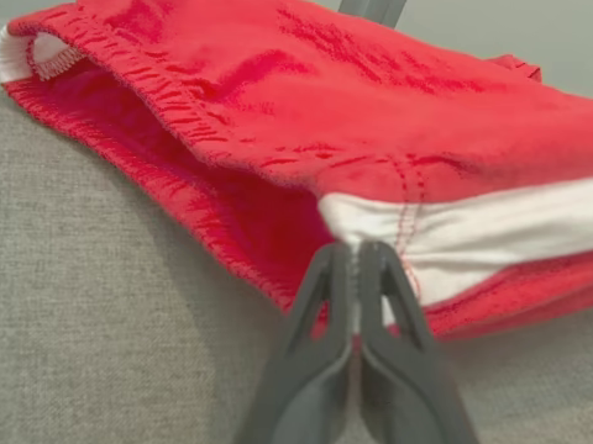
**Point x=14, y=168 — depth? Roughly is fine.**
About 8 inches from the camera.

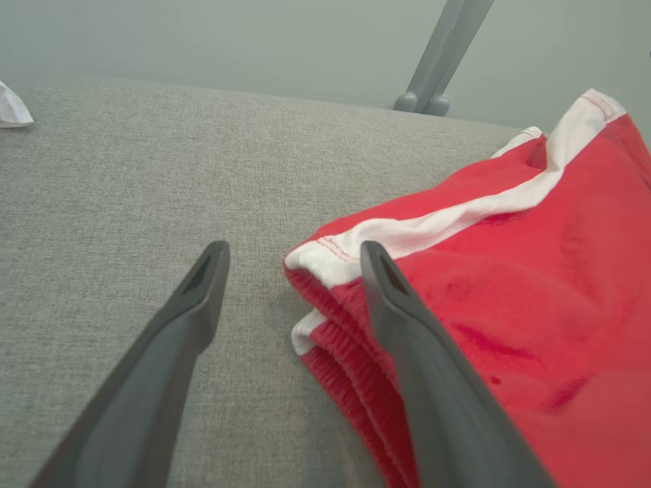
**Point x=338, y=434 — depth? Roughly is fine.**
About 5 inches from the camera.

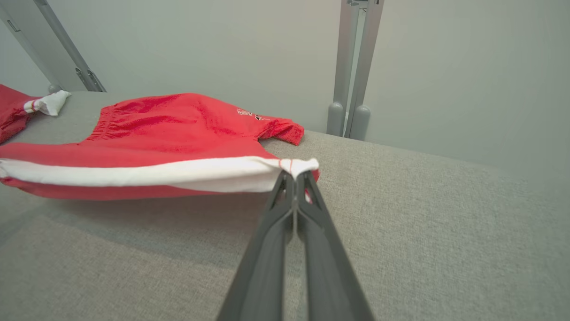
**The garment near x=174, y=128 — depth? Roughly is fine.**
About 13 inches from the camera.

